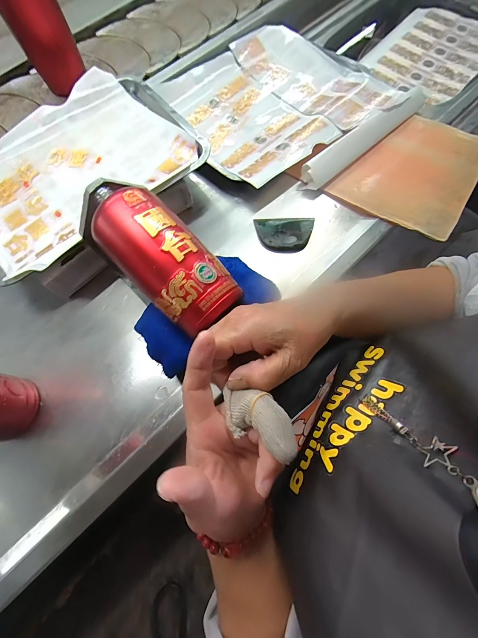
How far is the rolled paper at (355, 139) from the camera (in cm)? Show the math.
Endpoints: (304, 182), (421, 91)
Real size ≈ 24.5 cm
Apparent size = √((421 - 304)² + (182 - 91)²) = 148 px
Focal length ≈ 270 px
Distance = focal length × real size / apparent size = 270 × 24.5 / 148 = 44.7 cm
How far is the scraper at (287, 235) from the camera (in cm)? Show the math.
Endpoints: (254, 225), (314, 224)
Real size ≈ 9.1 cm
Apparent size = √((314 - 254)² + (225 - 224)²) = 60 px
Distance = focal length × real size / apparent size = 270 × 9.1 / 60 = 41.0 cm
